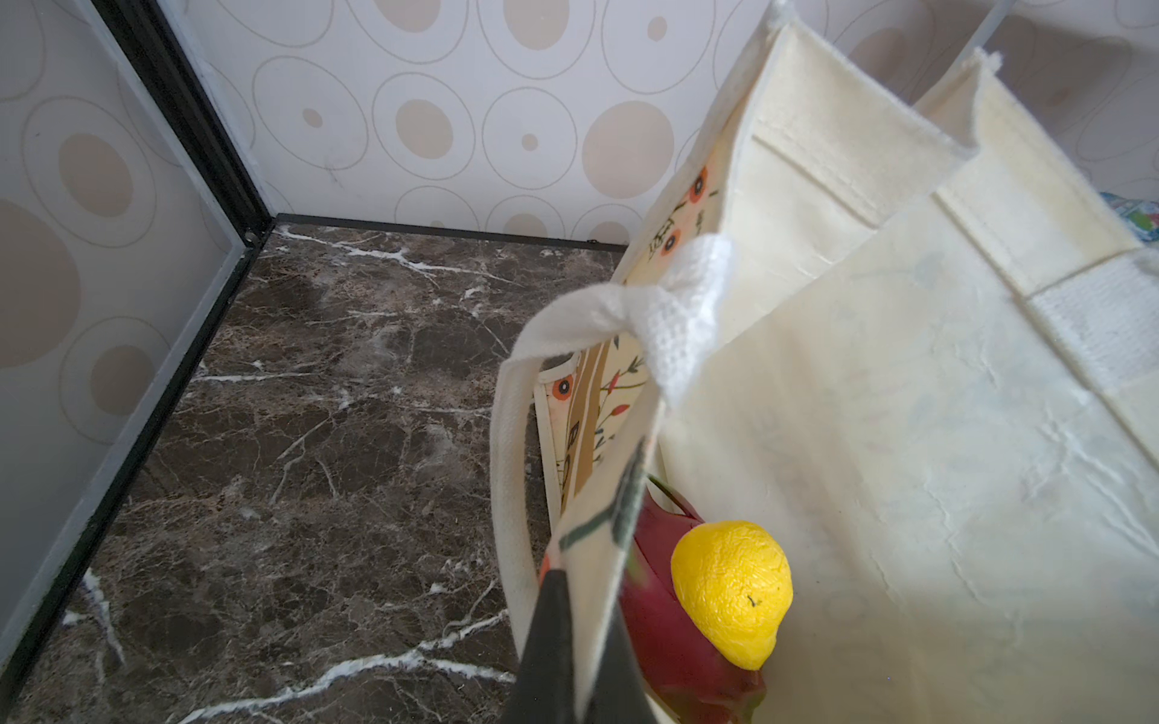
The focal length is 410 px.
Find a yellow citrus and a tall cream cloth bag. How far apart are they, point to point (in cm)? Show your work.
Yellow citrus: at (730, 566), depth ≈ 18.8 cm
Tall cream cloth bag: at (911, 411), depth ≈ 19.3 cm
Offset across the image ≈ 11.1 cm
Depth offset = 19.3 − 18.8 = 0.5 cm
Total distance = √(offset across the image² + depth offset²) = √(11.1² + 0.5²) = 11.1 cm
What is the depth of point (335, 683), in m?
0.256
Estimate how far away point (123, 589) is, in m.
0.267
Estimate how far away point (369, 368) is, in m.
0.378
